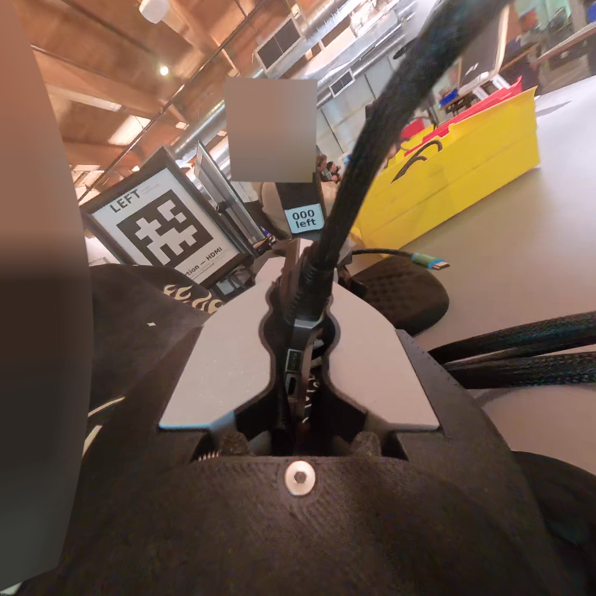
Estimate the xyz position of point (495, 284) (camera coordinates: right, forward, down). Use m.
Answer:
(0.185, 0.241, -0.013)

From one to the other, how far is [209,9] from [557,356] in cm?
511.4

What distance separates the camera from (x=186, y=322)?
0.285 m

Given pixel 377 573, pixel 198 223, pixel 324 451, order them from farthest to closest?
pixel 198 223 > pixel 324 451 > pixel 377 573

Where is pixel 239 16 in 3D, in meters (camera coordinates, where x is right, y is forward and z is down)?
(-0.834, 3.776, -4.073)

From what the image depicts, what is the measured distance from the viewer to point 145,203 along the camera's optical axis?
61.0 cm

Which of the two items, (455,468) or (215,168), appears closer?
(455,468)

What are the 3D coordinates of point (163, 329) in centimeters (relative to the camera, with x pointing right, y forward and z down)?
(-13.7, 26.4, 3.2)

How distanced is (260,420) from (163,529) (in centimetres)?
3.2

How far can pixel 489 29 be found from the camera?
838 millimetres

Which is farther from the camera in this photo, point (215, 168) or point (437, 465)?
point (215, 168)

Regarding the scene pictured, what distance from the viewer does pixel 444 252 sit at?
1.128ft

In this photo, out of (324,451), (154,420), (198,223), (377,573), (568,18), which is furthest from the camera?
(568,18)

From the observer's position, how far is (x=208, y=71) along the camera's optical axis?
166.00 inches

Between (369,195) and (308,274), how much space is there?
1.829 feet

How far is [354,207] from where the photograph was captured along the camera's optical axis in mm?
69

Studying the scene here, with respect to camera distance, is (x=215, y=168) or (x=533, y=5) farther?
(x=533, y=5)

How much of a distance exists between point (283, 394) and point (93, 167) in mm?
5523

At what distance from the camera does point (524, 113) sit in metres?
0.357

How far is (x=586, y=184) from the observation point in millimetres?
287

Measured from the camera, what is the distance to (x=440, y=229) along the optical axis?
1.353 ft

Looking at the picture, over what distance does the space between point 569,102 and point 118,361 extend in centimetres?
99.2

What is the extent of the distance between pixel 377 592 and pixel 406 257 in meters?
0.358
